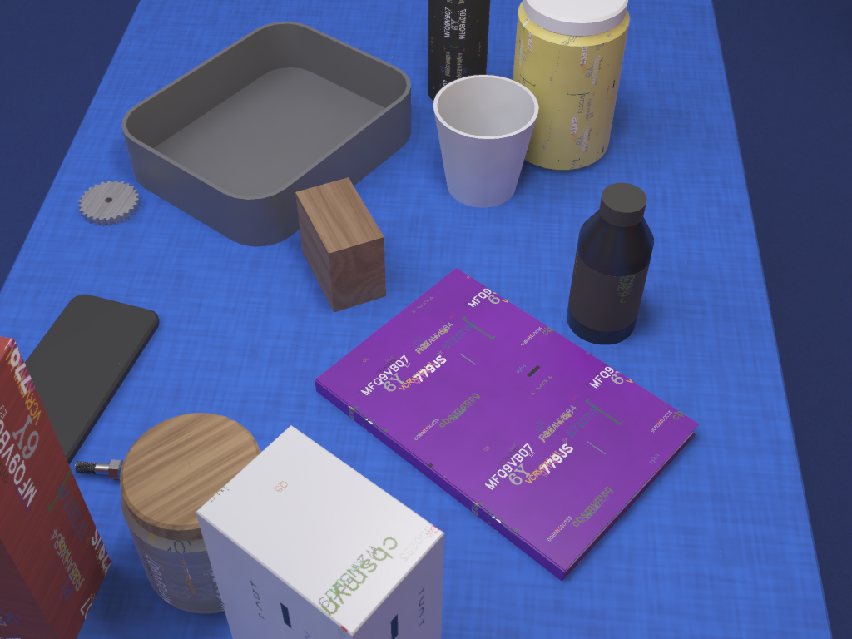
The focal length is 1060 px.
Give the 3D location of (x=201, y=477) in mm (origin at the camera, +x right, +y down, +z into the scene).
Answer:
(-124, 87, 582)

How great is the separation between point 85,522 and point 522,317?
13.31 inches

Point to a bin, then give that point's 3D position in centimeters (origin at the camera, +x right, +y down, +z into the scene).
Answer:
[267, 129], at (-14.1, -16.9, 93.9)

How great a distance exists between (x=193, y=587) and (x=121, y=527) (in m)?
0.095

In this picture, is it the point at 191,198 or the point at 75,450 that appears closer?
the point at 75,450

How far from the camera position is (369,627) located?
467 millimetres

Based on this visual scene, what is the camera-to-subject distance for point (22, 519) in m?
0.533

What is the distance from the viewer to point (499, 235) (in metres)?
0.853

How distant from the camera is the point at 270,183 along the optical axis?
0.890 meters

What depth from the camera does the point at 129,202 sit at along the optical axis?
86.7cm

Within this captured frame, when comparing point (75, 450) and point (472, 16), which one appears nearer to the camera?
point (75, 450)

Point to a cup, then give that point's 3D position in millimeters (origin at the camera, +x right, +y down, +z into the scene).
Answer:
(484, 158), at (46, -126, 826)

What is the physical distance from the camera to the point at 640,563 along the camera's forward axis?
2.155 feet

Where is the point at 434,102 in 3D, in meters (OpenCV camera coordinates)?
(0.007, -0.172, 0.837)

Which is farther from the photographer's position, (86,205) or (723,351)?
(86,205)

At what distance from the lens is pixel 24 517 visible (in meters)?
0.535

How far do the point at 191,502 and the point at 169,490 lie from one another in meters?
0.015

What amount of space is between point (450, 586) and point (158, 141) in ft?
1.605

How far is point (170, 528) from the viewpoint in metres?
0.562
